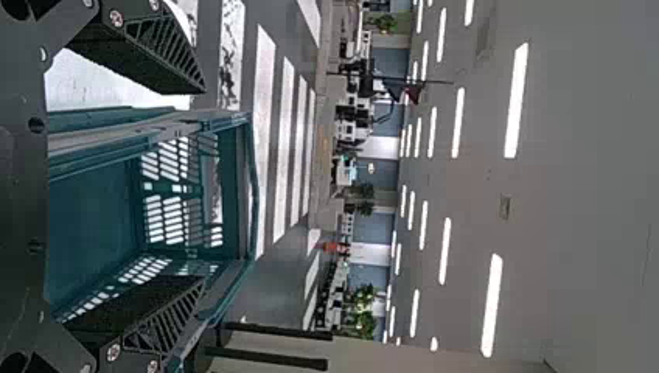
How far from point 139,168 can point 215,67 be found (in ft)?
6.620

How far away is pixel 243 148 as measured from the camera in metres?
0.400

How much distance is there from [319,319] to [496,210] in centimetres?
618.3

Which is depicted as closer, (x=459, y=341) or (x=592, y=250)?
(x=592, y=250)

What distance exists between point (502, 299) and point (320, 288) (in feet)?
22.330

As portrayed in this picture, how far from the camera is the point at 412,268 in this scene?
9334 mm

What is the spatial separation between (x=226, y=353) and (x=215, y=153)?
231.9cm

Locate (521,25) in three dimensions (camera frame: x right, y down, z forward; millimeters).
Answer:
(2238, -1864, 3901)

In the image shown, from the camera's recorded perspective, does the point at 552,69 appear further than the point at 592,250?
Yes

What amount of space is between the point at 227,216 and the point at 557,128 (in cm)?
339.2

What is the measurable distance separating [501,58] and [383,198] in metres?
9.628

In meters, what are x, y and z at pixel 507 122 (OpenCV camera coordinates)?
(2.150, -0.763, 4.058)

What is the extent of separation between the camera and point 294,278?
570.5 cm

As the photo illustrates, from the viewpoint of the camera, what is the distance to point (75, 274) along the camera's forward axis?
0.348 metres

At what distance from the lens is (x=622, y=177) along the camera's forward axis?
2176 millimetres

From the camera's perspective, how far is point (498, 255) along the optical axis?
3.972 metres

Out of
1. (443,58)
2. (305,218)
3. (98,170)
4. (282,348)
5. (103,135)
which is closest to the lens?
(103,135)

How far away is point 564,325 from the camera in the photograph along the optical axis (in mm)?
2622

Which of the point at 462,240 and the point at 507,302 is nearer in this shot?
the point at 507,302

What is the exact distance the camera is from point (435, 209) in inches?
294.44

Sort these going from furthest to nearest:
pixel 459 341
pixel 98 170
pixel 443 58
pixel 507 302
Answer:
pixel 443 58, pixel 459 341, pixel 507 302, pixel 98 170

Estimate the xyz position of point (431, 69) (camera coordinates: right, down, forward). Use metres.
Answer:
(2.729, -3.118, 9.034)

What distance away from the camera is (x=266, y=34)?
3.210 metres
